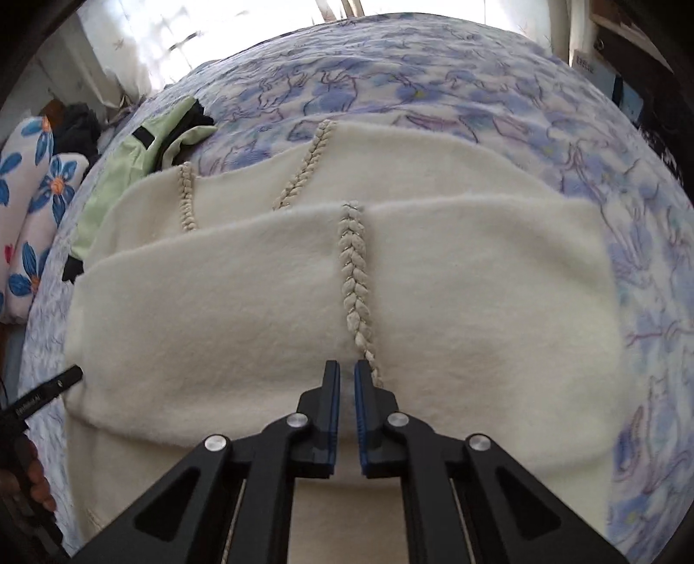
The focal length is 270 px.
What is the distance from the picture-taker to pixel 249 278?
0.522 feet

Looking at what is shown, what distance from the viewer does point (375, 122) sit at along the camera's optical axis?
22.8 centimetres

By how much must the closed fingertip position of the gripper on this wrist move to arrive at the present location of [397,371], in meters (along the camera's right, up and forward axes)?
(0.025, -0.001, 0.003)

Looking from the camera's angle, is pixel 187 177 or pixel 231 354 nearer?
pixel 231 354

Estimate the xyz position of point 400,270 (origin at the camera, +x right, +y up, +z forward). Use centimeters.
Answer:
(3.1, 1.6, 15.2)

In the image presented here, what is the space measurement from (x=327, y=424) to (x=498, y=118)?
12.49 inches

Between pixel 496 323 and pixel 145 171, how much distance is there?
39.0cm

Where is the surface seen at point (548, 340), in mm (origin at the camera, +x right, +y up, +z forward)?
(116, -24, 120)

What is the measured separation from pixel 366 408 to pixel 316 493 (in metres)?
0.08

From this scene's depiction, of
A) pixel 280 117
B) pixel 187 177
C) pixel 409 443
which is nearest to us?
pixel 409 443

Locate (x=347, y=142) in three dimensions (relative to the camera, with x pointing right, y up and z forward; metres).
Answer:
(0.000, 0.138, 0.205)

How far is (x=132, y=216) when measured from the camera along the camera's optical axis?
0.21 meters

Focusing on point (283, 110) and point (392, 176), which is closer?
point (392, 176)

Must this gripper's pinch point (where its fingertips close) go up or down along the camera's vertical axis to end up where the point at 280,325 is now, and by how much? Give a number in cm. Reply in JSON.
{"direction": "up", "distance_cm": 2.2}

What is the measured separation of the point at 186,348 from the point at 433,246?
0.17 metres

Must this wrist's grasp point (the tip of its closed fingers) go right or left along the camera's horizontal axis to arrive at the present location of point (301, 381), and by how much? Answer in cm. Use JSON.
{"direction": "left", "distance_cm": 2.5}

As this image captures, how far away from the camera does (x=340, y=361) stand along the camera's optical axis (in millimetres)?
131

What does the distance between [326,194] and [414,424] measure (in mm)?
174

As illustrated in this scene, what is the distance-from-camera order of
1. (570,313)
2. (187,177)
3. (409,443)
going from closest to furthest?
(409,443), (570,313), (187,177)

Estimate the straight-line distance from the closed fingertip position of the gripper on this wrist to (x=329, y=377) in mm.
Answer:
24

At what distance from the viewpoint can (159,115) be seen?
43.9cm

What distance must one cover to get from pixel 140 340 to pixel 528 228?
292 millimetres

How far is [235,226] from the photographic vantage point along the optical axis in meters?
0.18

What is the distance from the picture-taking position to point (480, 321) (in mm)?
133

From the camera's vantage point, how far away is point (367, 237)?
0.526 ft

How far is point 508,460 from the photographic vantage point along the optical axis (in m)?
0.05

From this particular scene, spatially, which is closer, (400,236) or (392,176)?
(400,236)
